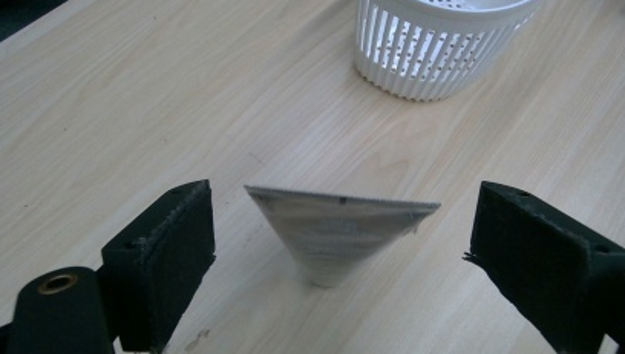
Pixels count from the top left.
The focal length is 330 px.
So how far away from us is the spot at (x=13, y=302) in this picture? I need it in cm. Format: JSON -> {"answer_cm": 22.9}
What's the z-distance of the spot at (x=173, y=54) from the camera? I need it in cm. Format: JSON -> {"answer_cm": 31.0}
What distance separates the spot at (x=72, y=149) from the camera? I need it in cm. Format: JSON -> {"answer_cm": 27.3}
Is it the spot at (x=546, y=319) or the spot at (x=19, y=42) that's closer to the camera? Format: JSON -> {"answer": "spot at (x=546, y=319)"}
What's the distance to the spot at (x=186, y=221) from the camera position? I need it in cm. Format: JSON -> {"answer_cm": 8.1}
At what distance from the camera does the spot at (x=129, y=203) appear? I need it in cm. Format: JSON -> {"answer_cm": 25.5}
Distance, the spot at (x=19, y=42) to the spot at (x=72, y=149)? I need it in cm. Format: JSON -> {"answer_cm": 14.2}
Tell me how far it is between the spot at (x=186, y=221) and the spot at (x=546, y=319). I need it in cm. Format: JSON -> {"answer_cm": 8.6}
